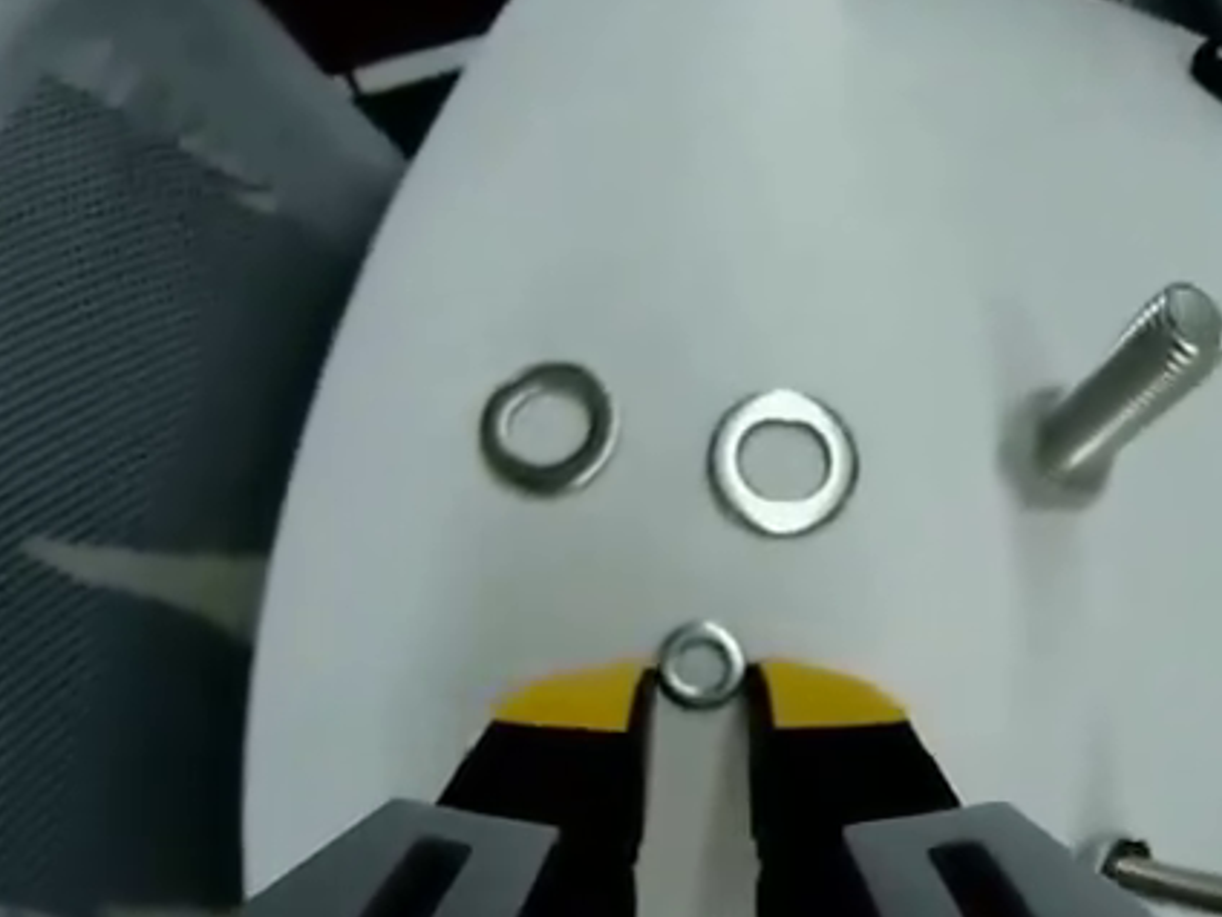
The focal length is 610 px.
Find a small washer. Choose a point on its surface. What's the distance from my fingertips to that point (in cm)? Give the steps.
Where the fingertips would meet: pixel (697, 678), depth ≈ 12.5 cm
Small washer: pixel (776, 408), depth ≈ 15.0 cm
Forward = object depth - fingertip depth = 15.0 - 12.5 = 2.5 cm
Right of the fingertips ≈ 2.0 cm
Down from the fingertips ≈ -6.0 cm
Distance = √(forward² + right² + down²) = √(2.5² + 2.0² + (-6.0)²) = 6.8 cm
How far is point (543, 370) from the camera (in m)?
0.16
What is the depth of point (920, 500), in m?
0.14
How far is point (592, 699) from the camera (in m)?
0.09
